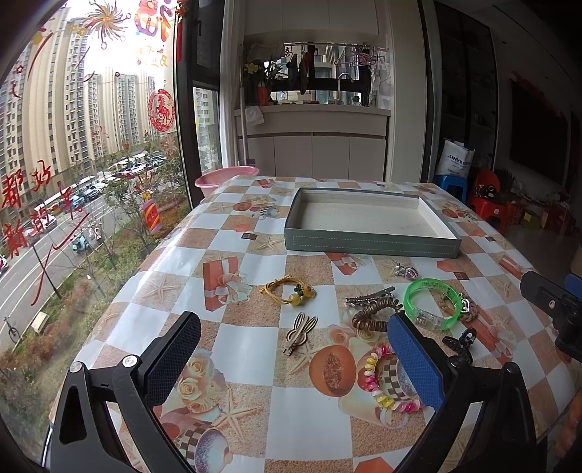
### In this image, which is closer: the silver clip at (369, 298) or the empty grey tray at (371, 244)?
The silver clip

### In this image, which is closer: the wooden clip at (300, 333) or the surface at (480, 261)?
The wooden clip at (300, 333)

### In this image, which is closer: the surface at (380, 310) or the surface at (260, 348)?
The surface at (260, 348)

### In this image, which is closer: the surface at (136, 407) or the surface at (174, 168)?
The surface at (136, 407)

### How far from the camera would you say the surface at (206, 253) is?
32.6 centimeters

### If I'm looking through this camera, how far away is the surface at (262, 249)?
34.4 centimeters

